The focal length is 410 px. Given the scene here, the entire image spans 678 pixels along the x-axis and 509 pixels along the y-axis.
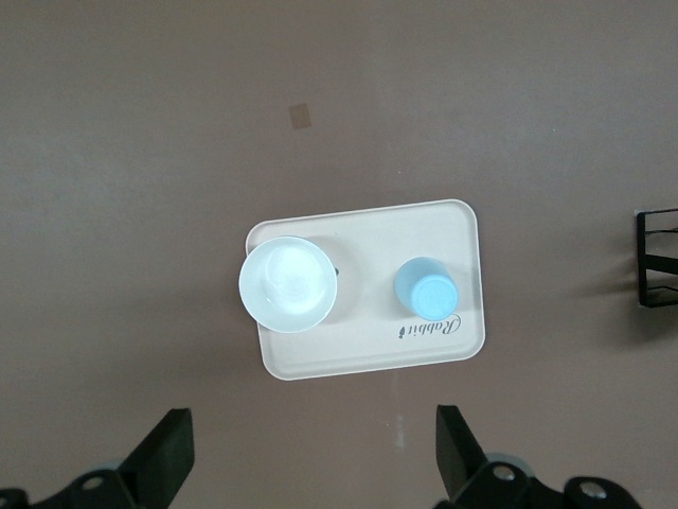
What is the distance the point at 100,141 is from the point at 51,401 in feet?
1.21

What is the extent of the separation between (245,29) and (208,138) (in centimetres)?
14.4

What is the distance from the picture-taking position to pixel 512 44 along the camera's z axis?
51.8 centimetres

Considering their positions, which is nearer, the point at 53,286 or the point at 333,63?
the point at 333,63

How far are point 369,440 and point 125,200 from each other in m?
0.47

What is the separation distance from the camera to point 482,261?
554mm

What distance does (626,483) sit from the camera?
595 millimetres

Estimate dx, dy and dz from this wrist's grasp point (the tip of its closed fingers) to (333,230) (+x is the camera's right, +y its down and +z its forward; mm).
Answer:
(-2, -100, 382)

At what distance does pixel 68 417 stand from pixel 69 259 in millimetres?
227

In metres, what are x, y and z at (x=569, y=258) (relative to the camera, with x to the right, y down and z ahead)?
(0.308, -0.001, 0.554)

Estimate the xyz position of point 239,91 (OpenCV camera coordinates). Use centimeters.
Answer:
(-13.1, -21.4, 52.3)

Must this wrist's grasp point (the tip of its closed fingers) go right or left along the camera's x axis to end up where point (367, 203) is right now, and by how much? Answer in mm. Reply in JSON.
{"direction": "right", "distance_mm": 43}

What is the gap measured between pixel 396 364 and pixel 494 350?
0.450 feet

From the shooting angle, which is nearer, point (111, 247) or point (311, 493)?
point (111, 247)

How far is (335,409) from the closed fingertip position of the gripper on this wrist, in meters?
0.44

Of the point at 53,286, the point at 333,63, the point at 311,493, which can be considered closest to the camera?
the point at 333,63

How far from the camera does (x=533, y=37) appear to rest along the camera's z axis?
1.695 feet

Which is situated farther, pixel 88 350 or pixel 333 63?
pixel 88 350

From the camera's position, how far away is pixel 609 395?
0.58 meters

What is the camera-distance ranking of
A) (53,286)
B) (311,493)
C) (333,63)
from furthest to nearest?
(311,493) → (53,286) → (333,63)

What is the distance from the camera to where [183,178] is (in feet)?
1.76

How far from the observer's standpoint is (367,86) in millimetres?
523

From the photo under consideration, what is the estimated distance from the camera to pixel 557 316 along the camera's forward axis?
56.4 cm

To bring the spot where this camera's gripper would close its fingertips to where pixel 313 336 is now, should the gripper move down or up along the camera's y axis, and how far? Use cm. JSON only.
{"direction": "down", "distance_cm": 4.4}

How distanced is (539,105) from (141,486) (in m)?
0.58

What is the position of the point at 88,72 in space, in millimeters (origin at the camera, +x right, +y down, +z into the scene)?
(-324, -238, 519)

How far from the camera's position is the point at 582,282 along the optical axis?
559 mm
